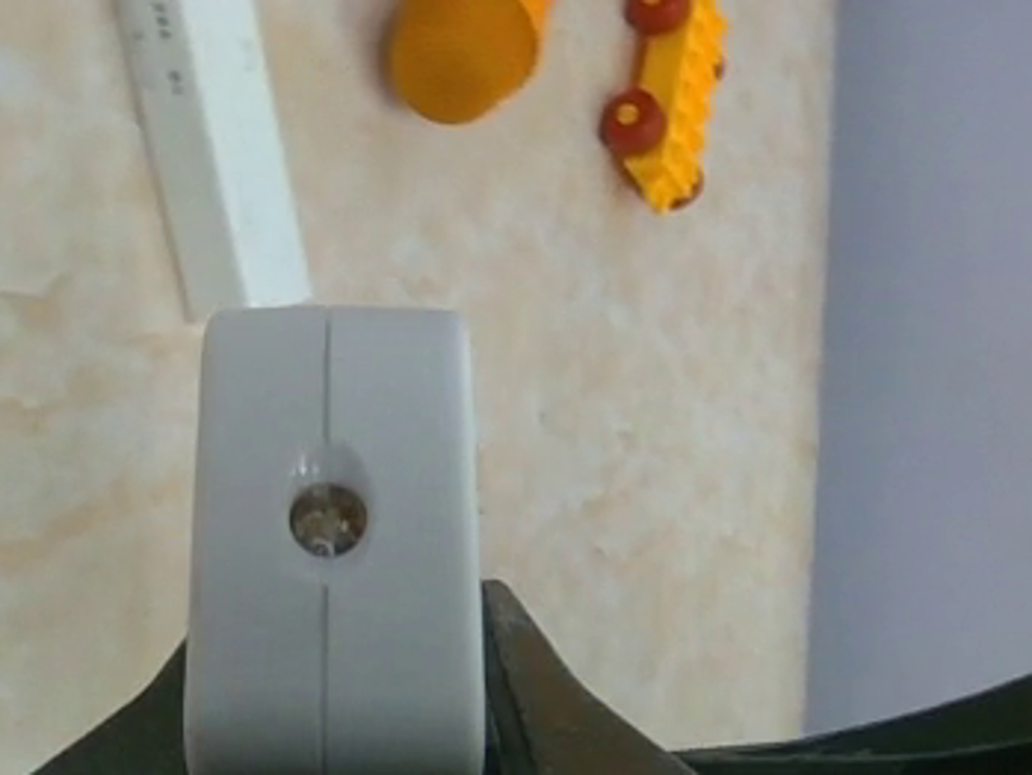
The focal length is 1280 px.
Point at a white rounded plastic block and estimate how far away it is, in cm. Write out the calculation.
Pixel: (335, 702)
Edges: (193, 587), (477, 587)
Span in the image = 477 - 193 = 284 px
True span ≈ 2.1 cm
Distance from the camera = focal length · true span / span in the image = 1280 · 2.1 / 284 = 9.5 cm
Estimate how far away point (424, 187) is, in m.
0.46
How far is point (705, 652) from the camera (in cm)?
68.4
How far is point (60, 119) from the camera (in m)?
0.32
